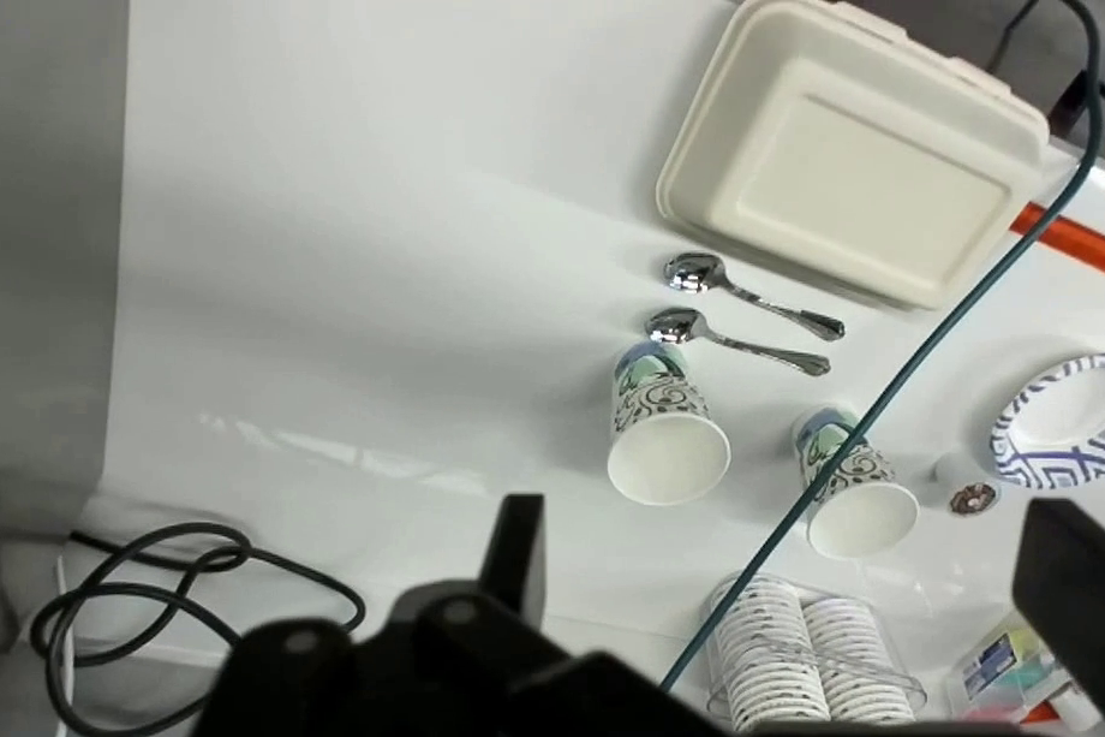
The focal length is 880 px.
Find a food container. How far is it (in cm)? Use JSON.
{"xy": [859, 182], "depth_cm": 53.8}
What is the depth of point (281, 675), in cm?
10.1
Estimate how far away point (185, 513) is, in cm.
76.3
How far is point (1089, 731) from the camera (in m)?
1.028
